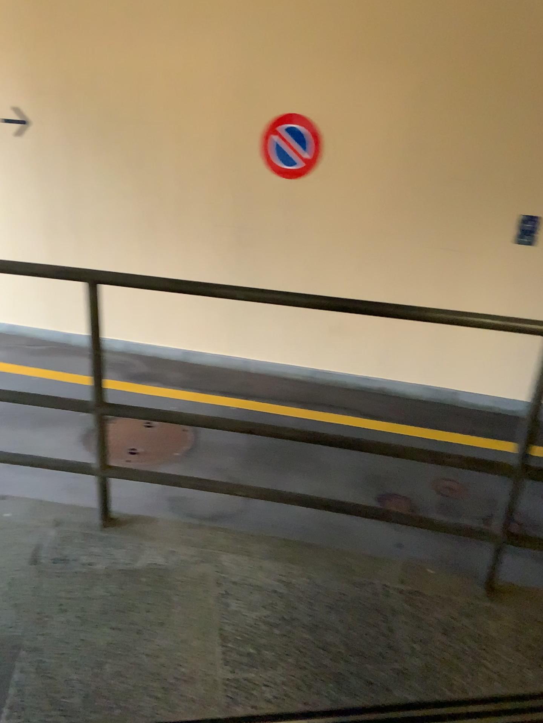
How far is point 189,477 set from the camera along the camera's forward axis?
1.97 meters

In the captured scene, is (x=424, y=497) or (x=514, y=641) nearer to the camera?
(x=514, y=641)

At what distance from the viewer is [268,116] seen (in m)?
4.86

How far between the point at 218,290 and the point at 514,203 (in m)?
3.59

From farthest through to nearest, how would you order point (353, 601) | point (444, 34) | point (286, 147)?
1. point (286, 147)
2. point (444, 34)
3. point (353, 601)

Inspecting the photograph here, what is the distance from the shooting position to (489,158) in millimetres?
4512

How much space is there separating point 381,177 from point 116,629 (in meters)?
3.98

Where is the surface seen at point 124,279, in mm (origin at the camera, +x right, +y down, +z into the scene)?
(-440, -224, 1805)

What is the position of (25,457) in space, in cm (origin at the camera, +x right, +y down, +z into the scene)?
(-74, 32, 181)

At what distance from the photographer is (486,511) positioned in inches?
146

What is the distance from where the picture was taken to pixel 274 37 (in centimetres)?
462

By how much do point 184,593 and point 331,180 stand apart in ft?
12.5

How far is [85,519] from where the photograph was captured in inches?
84.7

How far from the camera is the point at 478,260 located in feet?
16.0

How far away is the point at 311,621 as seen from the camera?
1.80m

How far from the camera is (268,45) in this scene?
466 cm

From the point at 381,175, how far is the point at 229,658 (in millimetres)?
3967

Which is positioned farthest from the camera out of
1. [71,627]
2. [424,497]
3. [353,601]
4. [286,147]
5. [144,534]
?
[286,147]

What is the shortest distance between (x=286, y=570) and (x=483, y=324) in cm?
104

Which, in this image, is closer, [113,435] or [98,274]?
[98,274]

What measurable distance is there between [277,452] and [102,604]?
2.62m

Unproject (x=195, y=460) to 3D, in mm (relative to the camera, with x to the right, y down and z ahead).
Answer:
(-552, 783, 4387)

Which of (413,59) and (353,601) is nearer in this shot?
(353,601)
